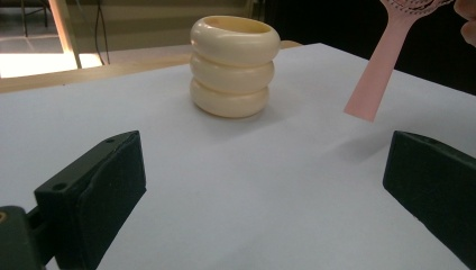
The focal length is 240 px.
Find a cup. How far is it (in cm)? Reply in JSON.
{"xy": [235, 42], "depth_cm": 24.1}
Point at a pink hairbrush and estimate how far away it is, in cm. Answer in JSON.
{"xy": [363, 104], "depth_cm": 22.8}
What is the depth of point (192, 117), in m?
0.29
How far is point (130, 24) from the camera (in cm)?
133.4
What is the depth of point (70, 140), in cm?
23.3
